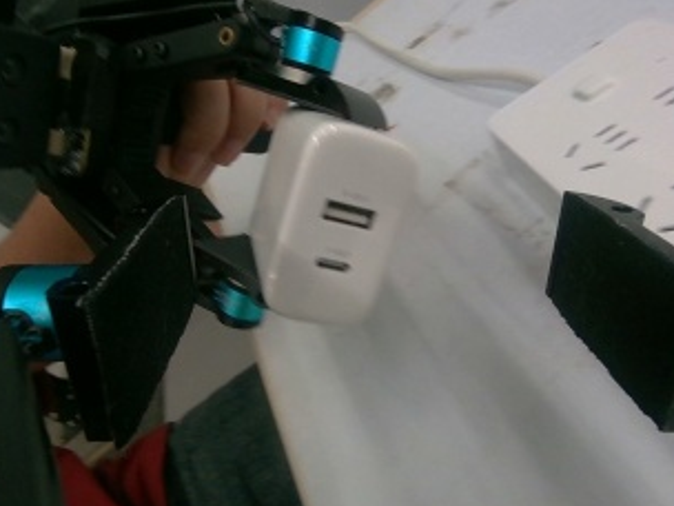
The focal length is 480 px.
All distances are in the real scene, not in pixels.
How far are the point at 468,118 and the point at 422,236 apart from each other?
9.3cm

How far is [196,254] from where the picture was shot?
149 mm

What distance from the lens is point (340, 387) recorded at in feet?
0.738

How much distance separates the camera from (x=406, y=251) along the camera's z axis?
0.256 metres

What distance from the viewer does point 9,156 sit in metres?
0.158

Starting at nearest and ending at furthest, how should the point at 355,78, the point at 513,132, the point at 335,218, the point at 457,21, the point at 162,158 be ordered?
the point at 335,218
the point at 162,158
the point at 513,132
the point at 457,21
the point at 355,78

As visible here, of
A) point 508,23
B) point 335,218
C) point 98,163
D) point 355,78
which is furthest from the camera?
point 355,78

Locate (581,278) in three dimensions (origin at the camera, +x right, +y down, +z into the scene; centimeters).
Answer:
(5.1, 0.5, 10.1)

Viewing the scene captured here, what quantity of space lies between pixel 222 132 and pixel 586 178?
0.481 ft

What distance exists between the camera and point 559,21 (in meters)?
0.310

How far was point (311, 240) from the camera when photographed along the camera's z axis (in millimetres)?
131

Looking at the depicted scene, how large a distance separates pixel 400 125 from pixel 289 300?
0.770ft

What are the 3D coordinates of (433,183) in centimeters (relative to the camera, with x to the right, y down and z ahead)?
(5.6, -4.1, 27.9)

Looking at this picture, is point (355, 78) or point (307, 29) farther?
point (355, 78)

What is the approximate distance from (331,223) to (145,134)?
8.6cm

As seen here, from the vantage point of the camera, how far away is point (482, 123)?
0.949 ft

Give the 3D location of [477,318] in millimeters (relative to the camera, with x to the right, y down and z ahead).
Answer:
(60, 28, 206)

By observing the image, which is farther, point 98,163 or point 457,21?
point 457,21

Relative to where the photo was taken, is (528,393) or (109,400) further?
(528,393)

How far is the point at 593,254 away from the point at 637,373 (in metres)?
0.024

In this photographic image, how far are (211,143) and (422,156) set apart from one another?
0.479ft

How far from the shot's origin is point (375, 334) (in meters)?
0.233

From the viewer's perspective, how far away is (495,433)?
17.3cm
